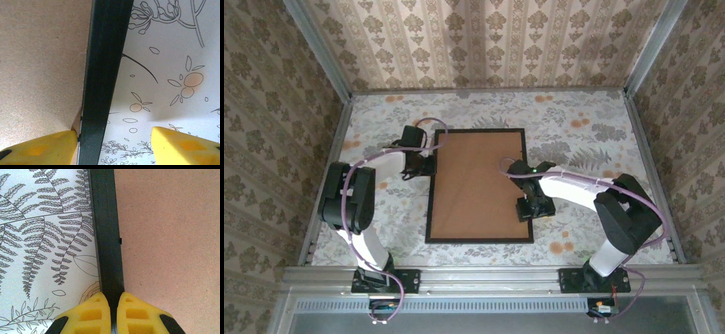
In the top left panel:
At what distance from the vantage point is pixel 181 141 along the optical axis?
71 mm

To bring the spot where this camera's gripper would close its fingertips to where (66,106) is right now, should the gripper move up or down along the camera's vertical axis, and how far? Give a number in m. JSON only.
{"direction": "up", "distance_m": 0.019}

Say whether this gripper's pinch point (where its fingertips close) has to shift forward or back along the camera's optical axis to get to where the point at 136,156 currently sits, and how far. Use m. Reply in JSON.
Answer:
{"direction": "forward", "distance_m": 0.029}

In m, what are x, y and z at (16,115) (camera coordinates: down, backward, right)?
(0.023, -0.093, -0.066)

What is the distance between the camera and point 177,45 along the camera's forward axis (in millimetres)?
76

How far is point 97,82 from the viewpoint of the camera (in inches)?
3.08

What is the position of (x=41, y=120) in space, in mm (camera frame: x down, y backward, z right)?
(28, -96, -51)

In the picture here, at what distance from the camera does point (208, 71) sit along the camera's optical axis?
8.5cm

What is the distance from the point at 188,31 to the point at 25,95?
106 millimetres

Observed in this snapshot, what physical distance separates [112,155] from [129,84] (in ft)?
0.241

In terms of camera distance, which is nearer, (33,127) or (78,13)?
(78,13)

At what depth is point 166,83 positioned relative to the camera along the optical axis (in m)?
0.088

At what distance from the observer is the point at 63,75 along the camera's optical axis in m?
0.081

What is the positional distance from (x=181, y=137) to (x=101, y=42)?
6.7 cm

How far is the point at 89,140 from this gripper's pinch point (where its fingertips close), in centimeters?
2.1

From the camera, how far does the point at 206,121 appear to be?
0.349 ft

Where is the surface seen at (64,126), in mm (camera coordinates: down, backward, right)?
(33, -100, -35)

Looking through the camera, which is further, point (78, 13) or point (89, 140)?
point (89, 140)

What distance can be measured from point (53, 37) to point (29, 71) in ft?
0.085

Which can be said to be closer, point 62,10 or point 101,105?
point 62,10

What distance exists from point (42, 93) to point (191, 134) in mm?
120

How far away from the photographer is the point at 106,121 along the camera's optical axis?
0.308ft

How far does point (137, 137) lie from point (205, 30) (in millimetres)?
89

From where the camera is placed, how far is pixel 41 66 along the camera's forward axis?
0.255ft

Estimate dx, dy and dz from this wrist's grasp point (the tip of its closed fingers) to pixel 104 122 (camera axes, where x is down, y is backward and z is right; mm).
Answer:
(-8, 0, -6)
